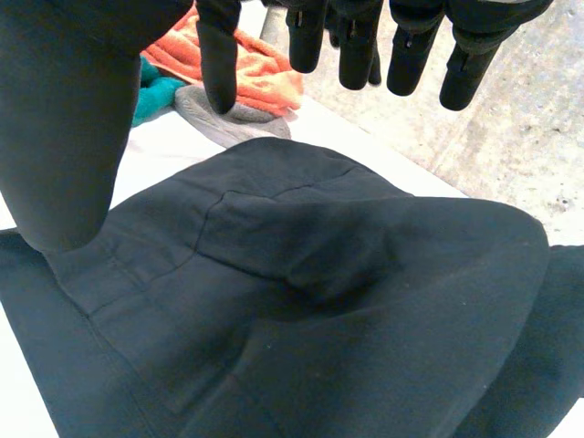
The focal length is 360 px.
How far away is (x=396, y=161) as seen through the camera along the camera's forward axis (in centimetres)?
70.7

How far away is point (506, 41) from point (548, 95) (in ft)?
0.37

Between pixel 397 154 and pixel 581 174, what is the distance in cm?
30.4

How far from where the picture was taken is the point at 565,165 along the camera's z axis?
573 millimetres

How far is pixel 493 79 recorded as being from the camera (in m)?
0.62

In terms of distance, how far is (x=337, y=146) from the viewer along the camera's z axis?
66.9 centimetres

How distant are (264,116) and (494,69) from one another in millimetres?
408

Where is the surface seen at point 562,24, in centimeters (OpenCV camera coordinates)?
(41.8, -29.3, 54.4)

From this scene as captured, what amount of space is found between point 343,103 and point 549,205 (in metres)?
0.45

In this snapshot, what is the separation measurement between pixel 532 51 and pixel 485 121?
12.3 cm

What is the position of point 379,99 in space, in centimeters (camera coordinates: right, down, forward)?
(19.0, -24.7, 75.6)

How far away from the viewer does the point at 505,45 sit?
59.6cm

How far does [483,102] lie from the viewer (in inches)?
24.89

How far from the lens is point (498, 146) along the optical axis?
63.0 cm

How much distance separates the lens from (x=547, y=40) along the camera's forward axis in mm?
559

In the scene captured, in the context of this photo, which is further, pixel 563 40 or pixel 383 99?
pixel 383 99

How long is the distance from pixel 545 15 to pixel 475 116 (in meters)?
0.17

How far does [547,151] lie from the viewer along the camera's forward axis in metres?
0.58

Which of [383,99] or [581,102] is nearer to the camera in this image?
[581,102]

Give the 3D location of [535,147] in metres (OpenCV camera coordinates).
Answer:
(0.412, -0.115, 0.595)
